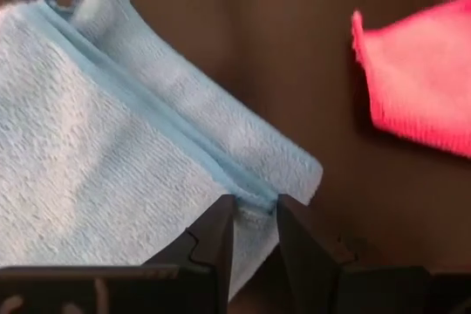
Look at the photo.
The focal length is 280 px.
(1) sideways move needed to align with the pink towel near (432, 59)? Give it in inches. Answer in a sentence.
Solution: In the left-right direction, the pink towel near (432, 59) is displaced from the claw by 3 in right.
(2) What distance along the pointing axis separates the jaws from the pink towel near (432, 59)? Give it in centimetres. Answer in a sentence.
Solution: Along where the gripper points, the separation between its tips and the pink towel near (432, 59) is 3 cm.
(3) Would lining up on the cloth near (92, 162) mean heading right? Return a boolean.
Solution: False
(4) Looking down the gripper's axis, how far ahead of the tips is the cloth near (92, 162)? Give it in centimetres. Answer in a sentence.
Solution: The approach-axis offset between the TCP and the cloth near (92, 162) is 3 cm.
